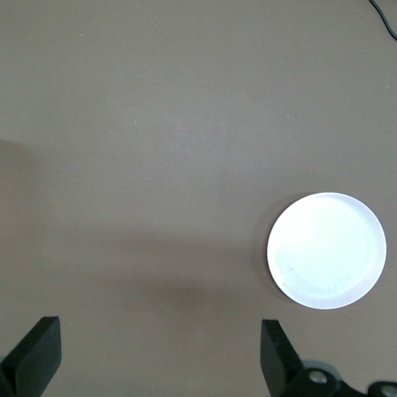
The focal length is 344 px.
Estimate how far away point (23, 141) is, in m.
0.548
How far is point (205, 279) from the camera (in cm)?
55.7
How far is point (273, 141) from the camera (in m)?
0.538
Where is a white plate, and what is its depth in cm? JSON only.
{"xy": [327, 250], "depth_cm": 54.7}
